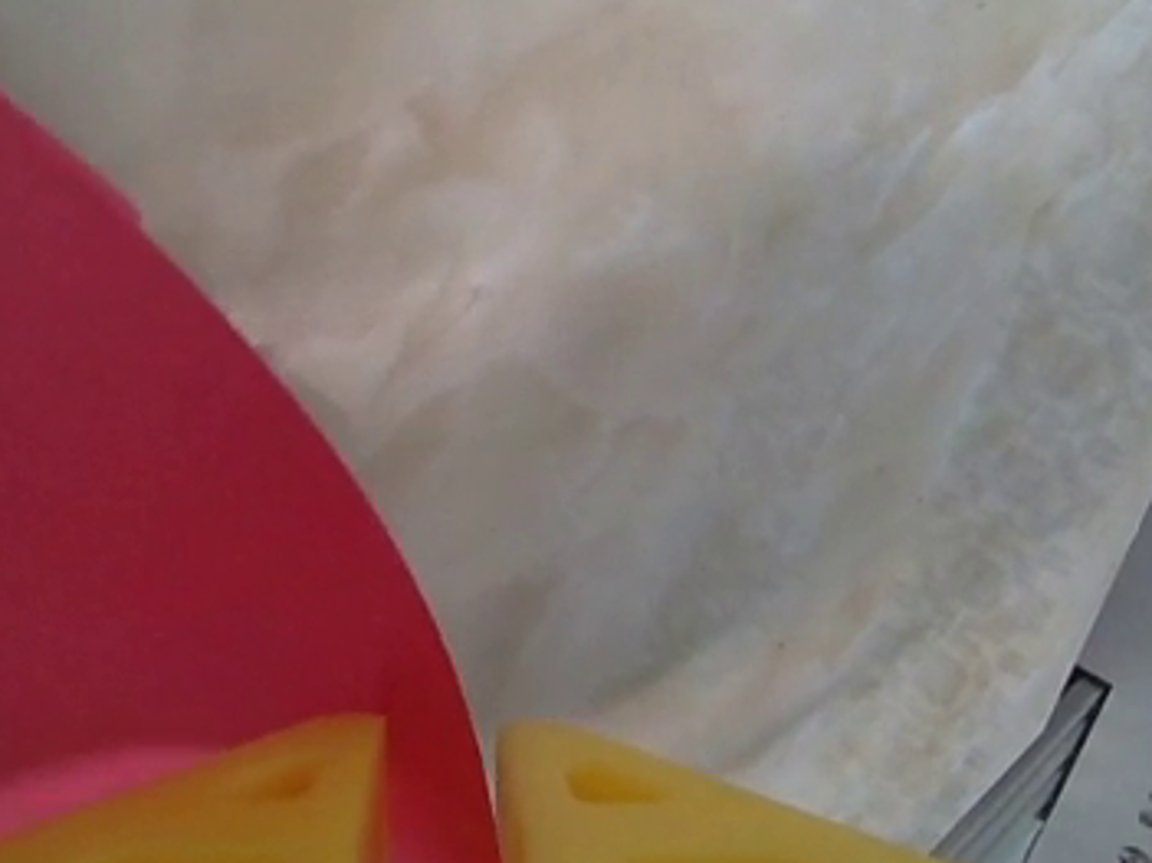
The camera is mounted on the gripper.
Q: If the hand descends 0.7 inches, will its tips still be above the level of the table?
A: Yep
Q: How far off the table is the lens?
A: 3.0 inches
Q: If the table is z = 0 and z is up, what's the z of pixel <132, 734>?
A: 0.7 inches
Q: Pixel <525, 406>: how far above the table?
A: 0.0 inches
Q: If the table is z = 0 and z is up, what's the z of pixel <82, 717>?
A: 0.7 inches
